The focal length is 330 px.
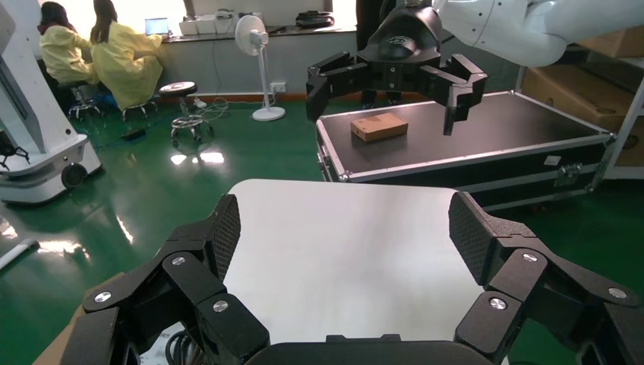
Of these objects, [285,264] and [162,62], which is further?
[162,62]

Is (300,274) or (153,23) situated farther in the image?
(153,23)

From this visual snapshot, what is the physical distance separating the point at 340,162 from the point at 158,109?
3.254 metres

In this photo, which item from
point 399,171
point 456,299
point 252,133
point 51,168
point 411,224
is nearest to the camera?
point 456,299

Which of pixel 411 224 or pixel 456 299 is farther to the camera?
pixel 411 224

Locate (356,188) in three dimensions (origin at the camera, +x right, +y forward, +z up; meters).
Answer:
(0.085, 0.832, -0.006)

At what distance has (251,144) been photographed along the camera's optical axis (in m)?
3.087

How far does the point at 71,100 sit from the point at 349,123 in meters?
3.852

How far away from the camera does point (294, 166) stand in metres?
2.752

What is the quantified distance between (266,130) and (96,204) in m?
1.611

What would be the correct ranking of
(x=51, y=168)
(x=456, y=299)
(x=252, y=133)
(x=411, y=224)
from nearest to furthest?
1. (x=456, y=299)
2. (x=411, y=224)
3. (x=51, y=168)
4. (x=252, y=133)

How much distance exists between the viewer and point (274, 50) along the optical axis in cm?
355.7

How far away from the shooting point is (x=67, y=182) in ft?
7.885

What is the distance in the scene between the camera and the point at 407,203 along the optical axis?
2.552 feet

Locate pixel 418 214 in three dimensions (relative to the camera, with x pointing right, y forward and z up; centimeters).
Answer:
(21.5, 73.9, -6.3)

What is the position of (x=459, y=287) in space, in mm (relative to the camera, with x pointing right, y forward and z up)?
(236, 566, -174)

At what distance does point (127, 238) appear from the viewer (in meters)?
2.025

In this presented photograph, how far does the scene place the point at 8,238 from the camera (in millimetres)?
2027

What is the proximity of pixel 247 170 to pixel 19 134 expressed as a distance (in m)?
1.520

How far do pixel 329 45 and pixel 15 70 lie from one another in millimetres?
2563

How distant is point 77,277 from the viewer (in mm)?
1768

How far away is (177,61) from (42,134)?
1888mm

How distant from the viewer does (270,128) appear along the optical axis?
339.6 cm
